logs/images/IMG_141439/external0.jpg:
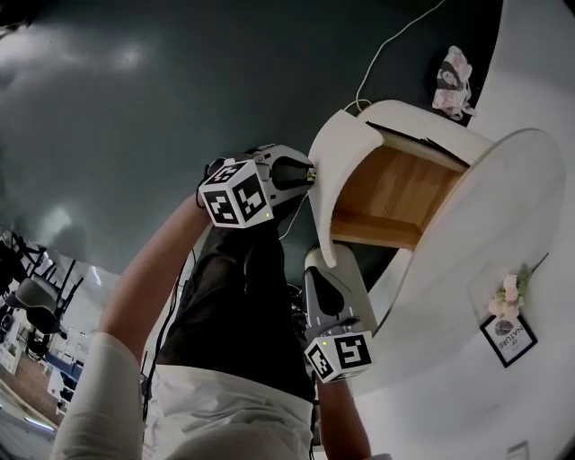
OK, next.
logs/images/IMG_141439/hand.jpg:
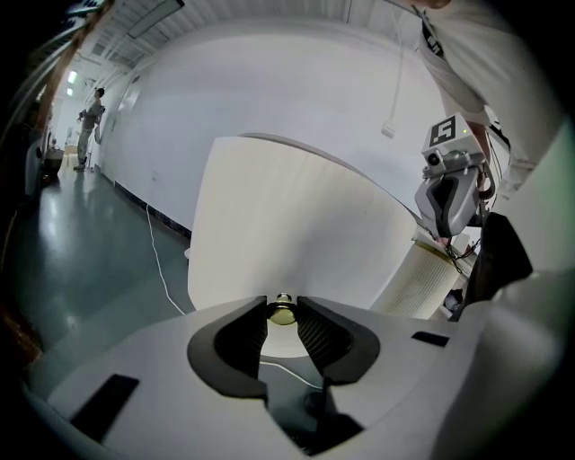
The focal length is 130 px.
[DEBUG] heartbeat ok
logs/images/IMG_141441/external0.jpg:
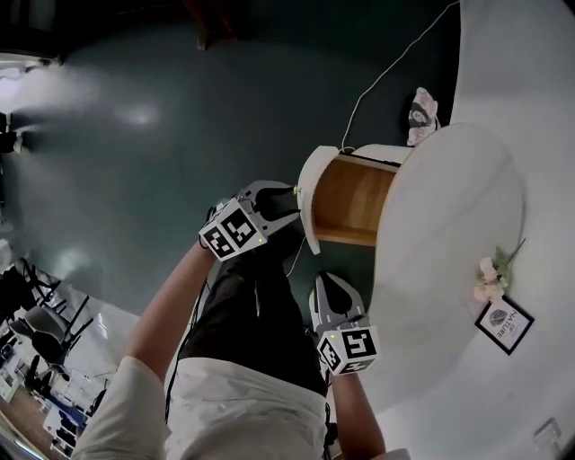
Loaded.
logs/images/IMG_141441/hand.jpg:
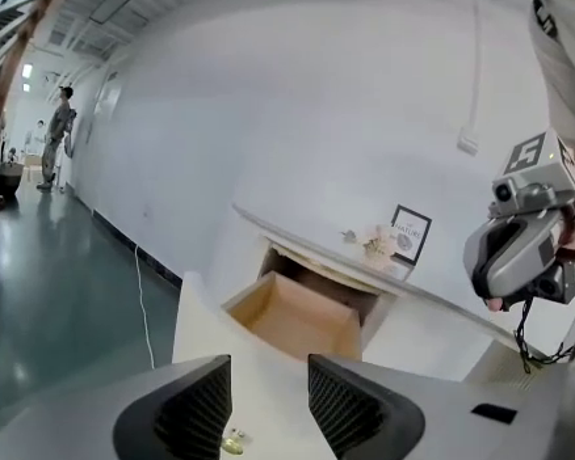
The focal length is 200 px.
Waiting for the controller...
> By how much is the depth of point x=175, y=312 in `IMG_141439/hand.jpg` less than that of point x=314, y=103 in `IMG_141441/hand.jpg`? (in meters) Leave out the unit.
0.421
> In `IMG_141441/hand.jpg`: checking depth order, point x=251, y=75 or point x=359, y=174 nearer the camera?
point x=359, y=174
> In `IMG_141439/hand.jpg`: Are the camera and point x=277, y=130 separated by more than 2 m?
no
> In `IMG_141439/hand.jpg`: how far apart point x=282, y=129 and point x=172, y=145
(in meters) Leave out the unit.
1.012
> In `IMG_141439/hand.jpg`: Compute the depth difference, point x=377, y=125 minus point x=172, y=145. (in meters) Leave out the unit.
-0.226
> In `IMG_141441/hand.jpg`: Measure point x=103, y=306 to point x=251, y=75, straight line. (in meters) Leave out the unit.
1.591
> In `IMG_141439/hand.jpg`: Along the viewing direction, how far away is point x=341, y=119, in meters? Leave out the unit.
0.703
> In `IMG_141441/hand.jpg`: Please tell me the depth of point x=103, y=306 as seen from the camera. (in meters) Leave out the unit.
0.796
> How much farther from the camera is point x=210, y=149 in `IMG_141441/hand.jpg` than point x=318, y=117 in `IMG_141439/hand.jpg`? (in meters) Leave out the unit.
0.415
